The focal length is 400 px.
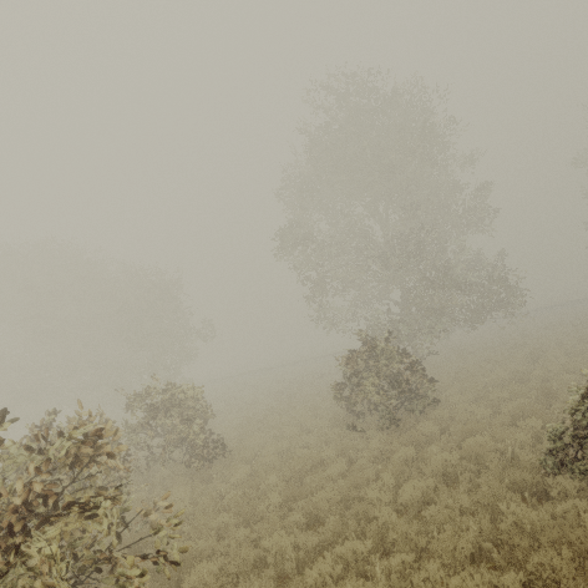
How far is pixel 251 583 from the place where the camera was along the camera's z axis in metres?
6.39

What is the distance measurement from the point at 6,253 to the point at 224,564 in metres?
34.9

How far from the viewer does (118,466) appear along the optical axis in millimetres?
5725

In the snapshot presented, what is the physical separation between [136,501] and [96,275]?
2766 cm

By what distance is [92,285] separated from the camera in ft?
108

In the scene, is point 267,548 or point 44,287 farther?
point 44,287

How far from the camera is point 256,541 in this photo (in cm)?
785

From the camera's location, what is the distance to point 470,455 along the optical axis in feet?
31.5

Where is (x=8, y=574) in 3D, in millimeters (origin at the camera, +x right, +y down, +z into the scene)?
(-2827, 2780, 3638)

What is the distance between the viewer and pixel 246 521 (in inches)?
342

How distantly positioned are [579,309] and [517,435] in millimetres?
32902

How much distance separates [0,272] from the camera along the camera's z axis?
3237 centimetres

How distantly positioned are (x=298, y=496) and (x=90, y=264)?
31915 mm

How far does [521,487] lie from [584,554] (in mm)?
2411

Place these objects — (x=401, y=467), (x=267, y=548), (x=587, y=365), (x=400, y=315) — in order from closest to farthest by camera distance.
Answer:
(x=267, y=548), (x=401, y=467), (x=587, y=365), (x=400, y=315)

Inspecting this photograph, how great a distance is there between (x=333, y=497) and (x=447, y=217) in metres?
22.2

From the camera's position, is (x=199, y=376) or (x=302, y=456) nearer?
(x=302, y=456)

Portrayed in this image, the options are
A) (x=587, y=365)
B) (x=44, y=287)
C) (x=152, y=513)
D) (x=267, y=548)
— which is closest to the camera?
(x=152, y=513)

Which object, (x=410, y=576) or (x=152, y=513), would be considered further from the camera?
(x=410, y=576)

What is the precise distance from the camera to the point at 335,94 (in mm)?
22979

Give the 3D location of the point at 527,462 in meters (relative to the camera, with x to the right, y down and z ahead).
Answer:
(4.50, 3.29, 7.72)

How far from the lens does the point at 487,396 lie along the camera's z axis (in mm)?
13657
